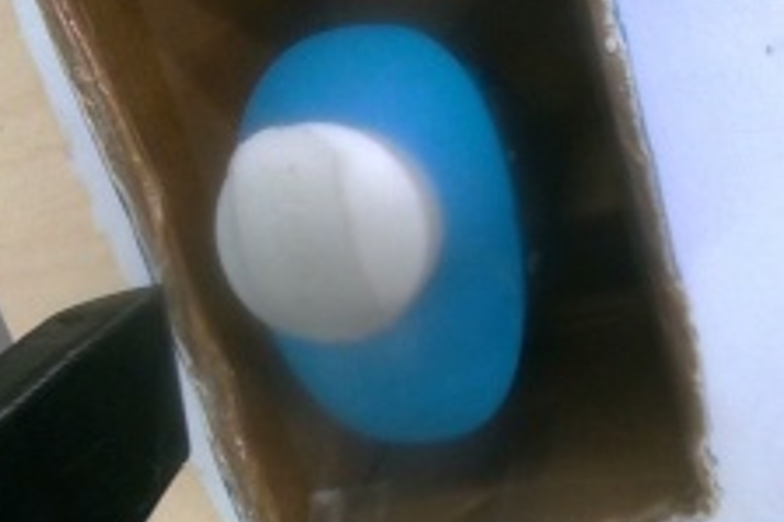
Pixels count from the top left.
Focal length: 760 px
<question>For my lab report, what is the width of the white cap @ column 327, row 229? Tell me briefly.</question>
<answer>Probably around 3.2cm.</answer>
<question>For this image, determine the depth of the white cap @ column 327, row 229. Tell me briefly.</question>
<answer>10.5cm.</answer>
